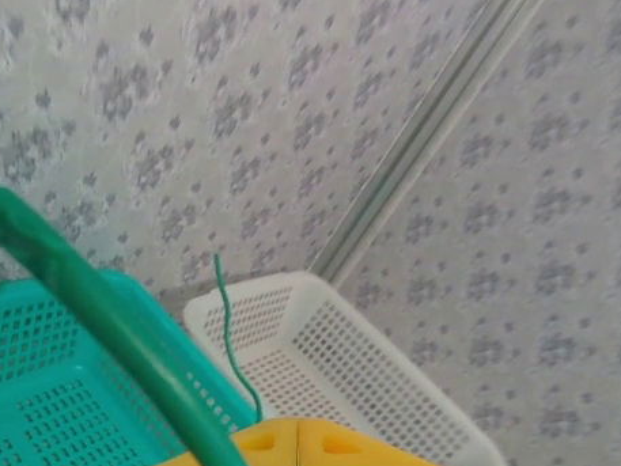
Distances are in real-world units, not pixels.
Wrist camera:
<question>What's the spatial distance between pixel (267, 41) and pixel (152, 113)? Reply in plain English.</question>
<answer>The vector from pixel (267, 41) to pixel (152, 113) has a length of 11.9cm.</answer>
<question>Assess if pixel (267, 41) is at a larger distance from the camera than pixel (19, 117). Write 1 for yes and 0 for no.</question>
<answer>1</answer>
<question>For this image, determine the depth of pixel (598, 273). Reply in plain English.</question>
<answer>Pixel (598, 273) sits 61.5cm from the camera.</answer>
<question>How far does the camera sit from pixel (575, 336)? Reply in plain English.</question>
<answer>From the lens, pixel (575, 336) is about 63.0cm away.</answer>
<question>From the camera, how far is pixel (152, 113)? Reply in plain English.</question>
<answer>Measured from the camera, pixel (152, 113) is 44.0cm away.</answer>
